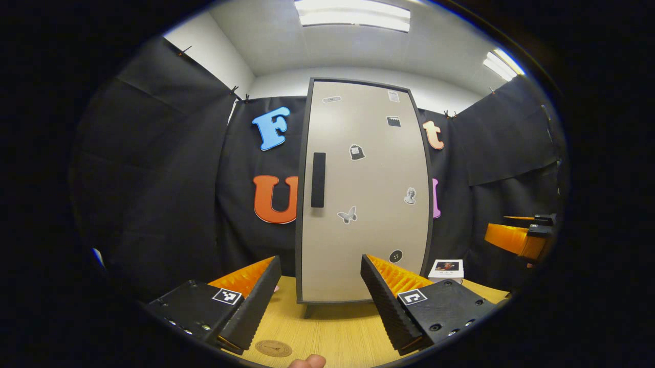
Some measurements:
[request] What's the camera's distance to the surface at (429, 235) in metres? Round it.
[reply] It's 0.38 m away.
[request] What is the distance between the camera and the surface at (381, 191) in metres? Round it.
[reply] I'd estimate 0.40 m.
[request] How much distance separates the camera from the surface at (423, 290) in metres? Round it.
[reply] Looks like 0.06 m.
[request] Which is further off, the surface at (248, 269) or the surface at (283, 187)?
[reply] Farther: the surface at (283, 187)
